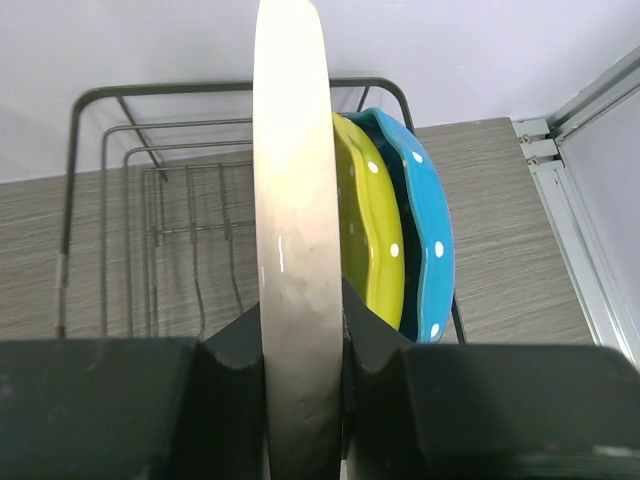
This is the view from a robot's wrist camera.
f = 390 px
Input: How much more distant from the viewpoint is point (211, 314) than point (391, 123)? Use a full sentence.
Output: Relative to point (391, 123), point (211, 314) is further back by 123 mm.
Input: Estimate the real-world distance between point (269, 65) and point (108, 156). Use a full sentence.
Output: The straight-line distance between point (269, 65) and point (108, 156) is 335 mm.
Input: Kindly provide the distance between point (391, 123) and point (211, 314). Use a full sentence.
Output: The segment joining point (391, 123) and point (211, 314) has a length of 232 mm.
